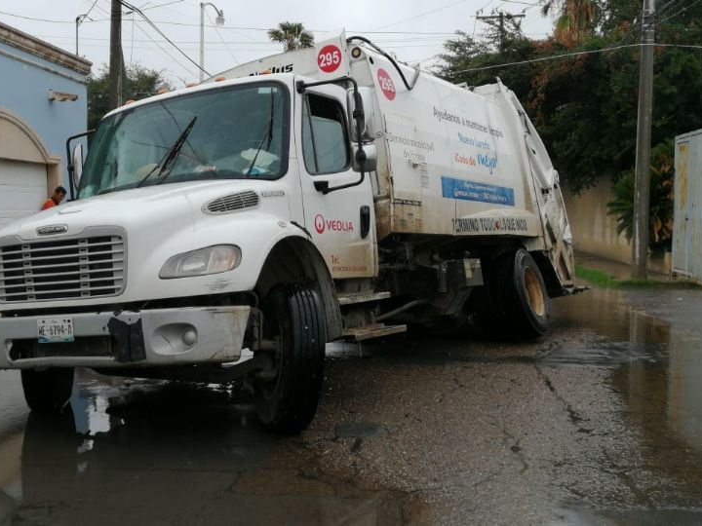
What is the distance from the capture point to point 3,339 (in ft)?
17.8

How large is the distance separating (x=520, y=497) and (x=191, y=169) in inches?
129

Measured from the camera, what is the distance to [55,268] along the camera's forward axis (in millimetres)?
5364

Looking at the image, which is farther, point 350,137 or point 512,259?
point 512,259

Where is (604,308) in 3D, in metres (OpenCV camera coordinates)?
(4.04, 0.72, 13.25)

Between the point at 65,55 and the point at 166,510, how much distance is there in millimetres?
13810

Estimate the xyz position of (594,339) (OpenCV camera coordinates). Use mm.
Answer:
(2933, 923, 10016)

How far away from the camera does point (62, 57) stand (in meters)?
16.2

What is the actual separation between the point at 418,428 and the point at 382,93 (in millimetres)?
3176

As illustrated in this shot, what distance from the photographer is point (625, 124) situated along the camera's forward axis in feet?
66.7

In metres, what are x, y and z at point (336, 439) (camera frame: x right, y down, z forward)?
(-0.10, 1.20, 5.65)

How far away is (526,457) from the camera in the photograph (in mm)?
5264

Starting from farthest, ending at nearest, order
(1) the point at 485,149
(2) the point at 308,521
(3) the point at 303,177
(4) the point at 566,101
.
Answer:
(4) the point at 566,101 > (1) the point at 485,149 > (3) the point at 303,177 > (2) the point at 308,521

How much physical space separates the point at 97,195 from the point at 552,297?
676 centimetres

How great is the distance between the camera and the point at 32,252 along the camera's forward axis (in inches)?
214

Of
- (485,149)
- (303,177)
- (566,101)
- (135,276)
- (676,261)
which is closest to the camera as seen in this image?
(135,276)

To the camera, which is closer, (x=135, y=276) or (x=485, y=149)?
(x=135, y=276)

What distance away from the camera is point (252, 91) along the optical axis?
6408 mm

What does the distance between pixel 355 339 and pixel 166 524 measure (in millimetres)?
2836

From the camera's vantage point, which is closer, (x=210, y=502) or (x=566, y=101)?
(x=210, y=502)

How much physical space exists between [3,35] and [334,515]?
12.5 m

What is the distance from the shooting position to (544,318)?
33.0ft

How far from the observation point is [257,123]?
6251 mm
